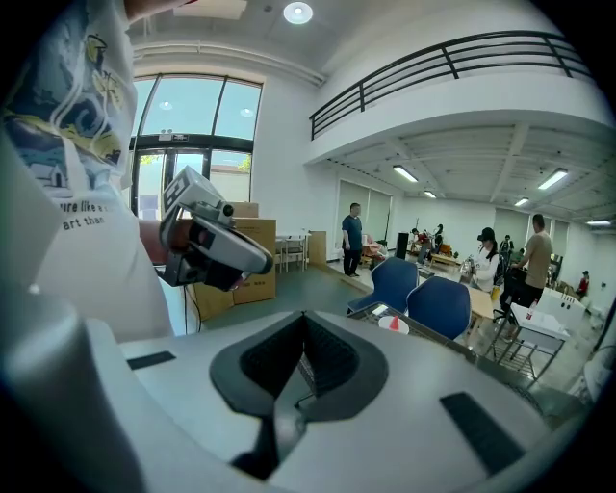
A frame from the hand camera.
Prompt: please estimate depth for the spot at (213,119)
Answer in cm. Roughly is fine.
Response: 217

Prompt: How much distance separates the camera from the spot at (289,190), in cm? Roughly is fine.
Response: 318

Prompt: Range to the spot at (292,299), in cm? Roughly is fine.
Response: 188

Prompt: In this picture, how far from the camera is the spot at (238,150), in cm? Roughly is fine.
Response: 264

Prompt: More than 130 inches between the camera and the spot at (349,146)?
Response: No

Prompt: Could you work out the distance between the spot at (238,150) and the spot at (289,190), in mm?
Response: 1416

